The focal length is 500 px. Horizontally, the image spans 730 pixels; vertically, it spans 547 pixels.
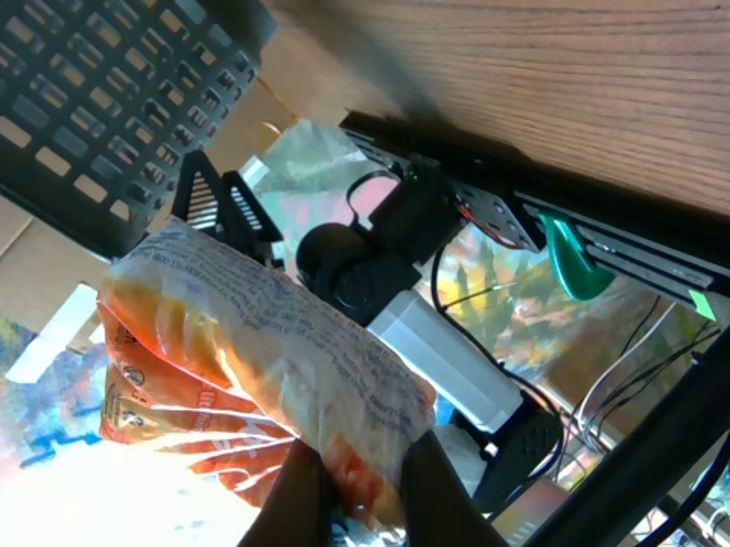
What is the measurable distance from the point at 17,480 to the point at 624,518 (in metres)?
1.192

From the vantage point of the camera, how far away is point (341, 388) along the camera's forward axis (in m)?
0.082

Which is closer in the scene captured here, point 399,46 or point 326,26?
point 399,46

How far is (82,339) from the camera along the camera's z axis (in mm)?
955

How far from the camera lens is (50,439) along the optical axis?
997 millimetres

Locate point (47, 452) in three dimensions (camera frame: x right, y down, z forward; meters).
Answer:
(-0.660, 0.372, 1.002)

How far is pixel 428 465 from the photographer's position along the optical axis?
69 mm

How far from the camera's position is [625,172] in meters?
0.239

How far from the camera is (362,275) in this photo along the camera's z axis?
0.383 meters

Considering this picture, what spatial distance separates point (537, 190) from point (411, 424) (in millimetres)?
250

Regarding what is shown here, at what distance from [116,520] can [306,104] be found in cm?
104.7

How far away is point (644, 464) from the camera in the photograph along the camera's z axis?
0.646ft

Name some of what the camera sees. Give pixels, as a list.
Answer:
- packet (256, 379)

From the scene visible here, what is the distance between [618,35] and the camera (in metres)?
0.172

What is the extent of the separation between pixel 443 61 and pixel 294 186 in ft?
2.421

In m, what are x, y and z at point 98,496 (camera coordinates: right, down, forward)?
(-0.600, 0.501, 1.085)

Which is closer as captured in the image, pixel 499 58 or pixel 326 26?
pixel 499 58

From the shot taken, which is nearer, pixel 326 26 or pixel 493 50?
pixel 493 50
